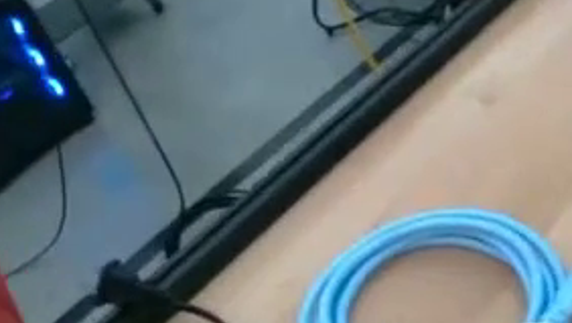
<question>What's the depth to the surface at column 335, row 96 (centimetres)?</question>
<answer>about 216 cm</answer>
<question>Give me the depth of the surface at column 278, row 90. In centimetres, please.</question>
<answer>about 231 cm</answer>
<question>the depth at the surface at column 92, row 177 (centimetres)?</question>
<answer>about 225 cm</answer>
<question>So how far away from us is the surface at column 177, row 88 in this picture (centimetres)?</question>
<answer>about 255 cm</answer>
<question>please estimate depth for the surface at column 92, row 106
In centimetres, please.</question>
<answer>about 258 cm</answer>
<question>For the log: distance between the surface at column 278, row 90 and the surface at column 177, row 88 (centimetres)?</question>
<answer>about 44 cm</answer>
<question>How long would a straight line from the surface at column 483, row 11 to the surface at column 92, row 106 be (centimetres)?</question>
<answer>about 221 cm</answer>
